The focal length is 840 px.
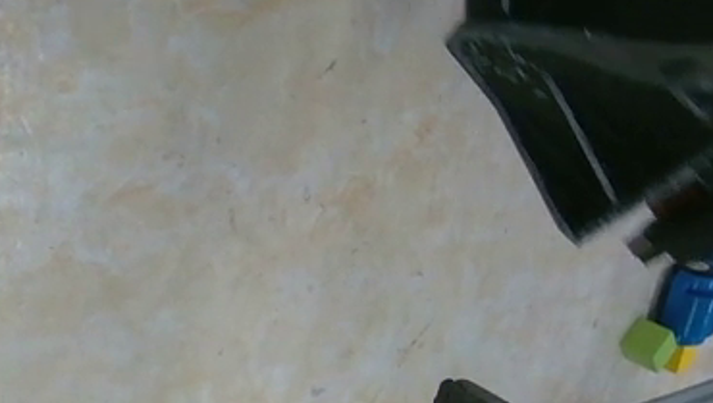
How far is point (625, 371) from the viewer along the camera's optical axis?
665 mm

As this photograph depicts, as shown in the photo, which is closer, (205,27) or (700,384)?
(205,27)

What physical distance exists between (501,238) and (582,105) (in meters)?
0.214

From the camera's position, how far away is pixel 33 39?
0.810ft

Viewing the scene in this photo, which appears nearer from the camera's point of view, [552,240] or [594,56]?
[594,56]

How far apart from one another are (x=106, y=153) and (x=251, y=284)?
9.6 cm

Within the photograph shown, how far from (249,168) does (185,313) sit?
6.3 centimetres

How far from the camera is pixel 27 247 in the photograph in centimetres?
26.6

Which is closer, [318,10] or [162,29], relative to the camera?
[162,29]

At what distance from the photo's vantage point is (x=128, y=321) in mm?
306

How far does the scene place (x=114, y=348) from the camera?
304mm

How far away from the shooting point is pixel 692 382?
0.782 m

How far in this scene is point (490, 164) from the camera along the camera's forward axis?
445 millimetres

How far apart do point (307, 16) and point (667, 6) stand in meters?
0.120

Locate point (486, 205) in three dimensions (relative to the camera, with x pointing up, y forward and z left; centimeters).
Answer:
(-0.3, 45.6, -6.5)

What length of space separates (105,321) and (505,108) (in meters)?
0.158

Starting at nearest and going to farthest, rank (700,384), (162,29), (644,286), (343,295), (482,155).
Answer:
(162,29)
(343,295)
(482,155)
(644,286)
(700,384)

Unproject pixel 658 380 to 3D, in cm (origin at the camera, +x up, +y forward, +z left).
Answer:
(-14.7, 71.7, -23.9)

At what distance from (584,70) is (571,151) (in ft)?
0.094

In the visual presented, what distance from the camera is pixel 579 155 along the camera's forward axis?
0.278m

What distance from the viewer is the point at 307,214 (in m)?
0.360

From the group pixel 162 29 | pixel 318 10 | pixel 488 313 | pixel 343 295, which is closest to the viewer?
pixel 162 29

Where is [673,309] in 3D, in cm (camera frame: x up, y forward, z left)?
(-8.0, 64.5, -22.2)
